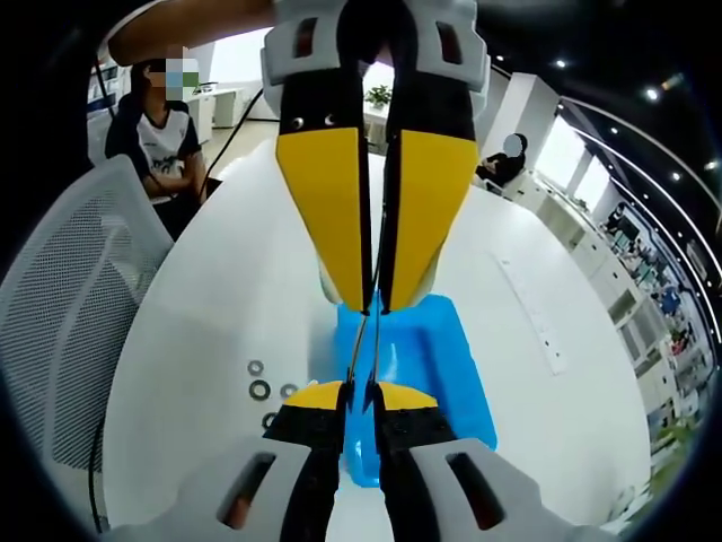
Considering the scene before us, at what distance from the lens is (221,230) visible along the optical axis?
0.983 feet

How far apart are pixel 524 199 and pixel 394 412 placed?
360.0cm

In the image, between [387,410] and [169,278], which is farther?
[169,278]

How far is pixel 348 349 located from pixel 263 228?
0.219 metres

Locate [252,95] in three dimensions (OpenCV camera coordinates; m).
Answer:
(-1.950, -3.160, 2.949)

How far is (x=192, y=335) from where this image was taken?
0.614 ft

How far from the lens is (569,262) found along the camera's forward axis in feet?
2.126

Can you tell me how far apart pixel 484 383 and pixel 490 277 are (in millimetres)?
220

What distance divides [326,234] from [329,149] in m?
0.021

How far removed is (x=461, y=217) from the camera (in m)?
0.546

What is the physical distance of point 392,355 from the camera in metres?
0.235

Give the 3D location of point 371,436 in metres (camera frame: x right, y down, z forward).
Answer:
(0.007, 0.137, 0.171)

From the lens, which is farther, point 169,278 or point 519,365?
point 519,365

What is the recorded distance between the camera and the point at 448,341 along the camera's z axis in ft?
0.750

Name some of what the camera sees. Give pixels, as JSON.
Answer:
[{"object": "tweezers", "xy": [375, 340]}]

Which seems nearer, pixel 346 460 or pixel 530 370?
pixel 346 460

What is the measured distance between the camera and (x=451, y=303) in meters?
0.238

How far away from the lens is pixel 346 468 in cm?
14.7
